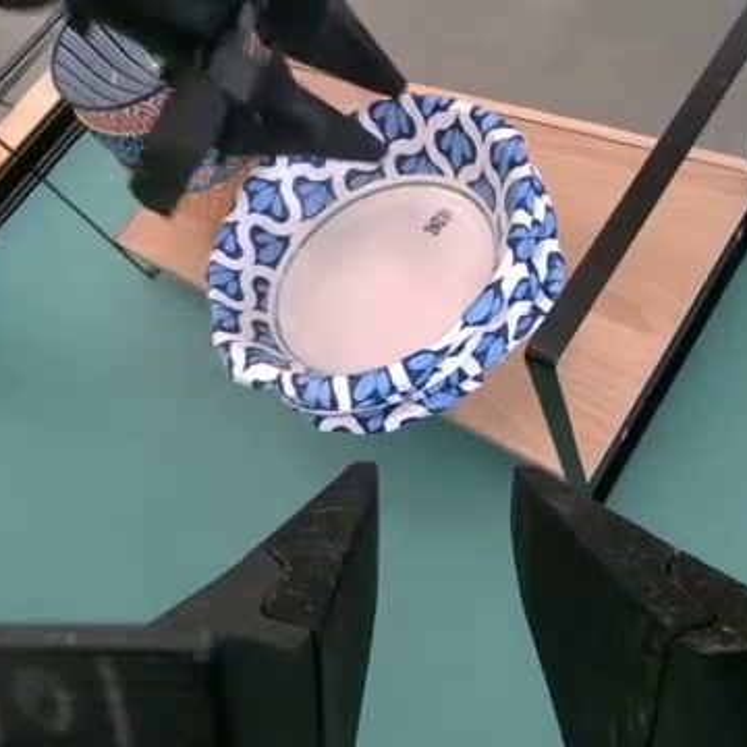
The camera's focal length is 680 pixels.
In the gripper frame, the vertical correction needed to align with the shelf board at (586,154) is 4.0 centimetres up.
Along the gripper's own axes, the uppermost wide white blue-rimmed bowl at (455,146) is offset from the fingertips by 2.5 centimetres to the right, 4.6 centimetres up and 26.7 centimetres forward.
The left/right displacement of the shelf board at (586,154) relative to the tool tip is 11.2 centimetres to the right.
